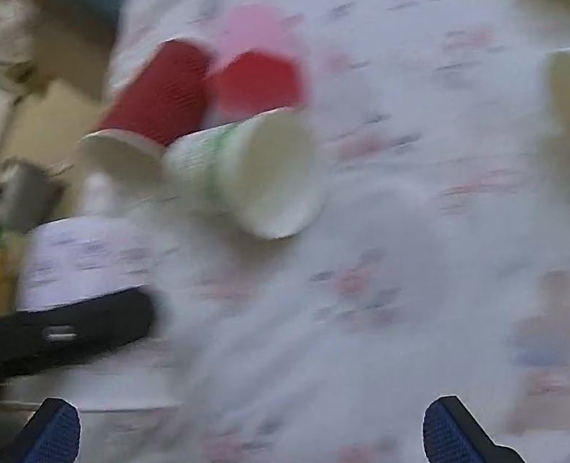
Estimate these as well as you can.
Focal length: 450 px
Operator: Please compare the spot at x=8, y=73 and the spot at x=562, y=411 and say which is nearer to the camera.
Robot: The spot at x=562, y=411
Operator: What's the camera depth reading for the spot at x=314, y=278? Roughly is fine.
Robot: Roughly 259 millimetres
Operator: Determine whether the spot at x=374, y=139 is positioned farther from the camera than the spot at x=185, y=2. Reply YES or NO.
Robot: NO
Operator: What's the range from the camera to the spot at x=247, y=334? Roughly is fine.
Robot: Roughly 263 millimetres
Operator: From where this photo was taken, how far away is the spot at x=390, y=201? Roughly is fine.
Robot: Roughly 254 millimetres
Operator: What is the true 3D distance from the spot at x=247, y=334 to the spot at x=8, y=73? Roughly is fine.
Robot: Roughly 1054 millimetres
